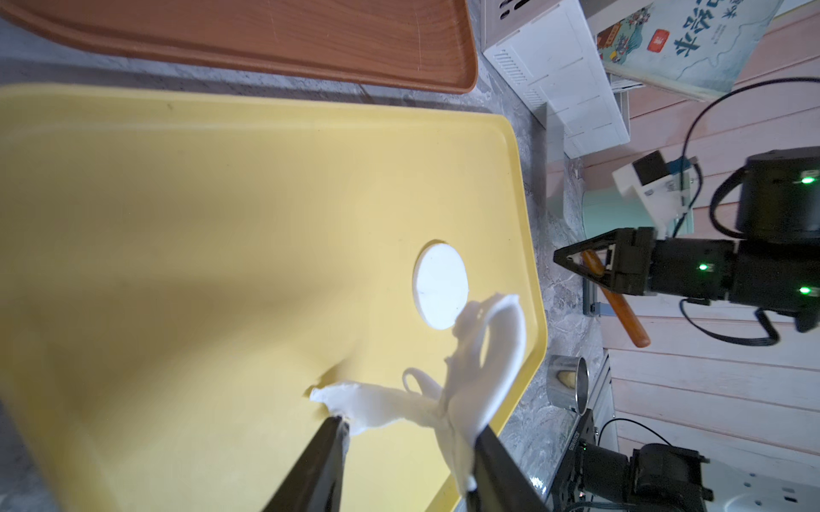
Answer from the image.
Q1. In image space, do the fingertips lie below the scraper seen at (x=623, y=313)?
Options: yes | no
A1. yes

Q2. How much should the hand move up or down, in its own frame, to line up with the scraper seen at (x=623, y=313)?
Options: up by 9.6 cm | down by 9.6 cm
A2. down by 9.6 cm

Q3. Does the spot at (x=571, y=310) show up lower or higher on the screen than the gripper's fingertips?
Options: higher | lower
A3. higher

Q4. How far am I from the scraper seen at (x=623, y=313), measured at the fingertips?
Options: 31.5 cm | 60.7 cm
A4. 31.5 cm

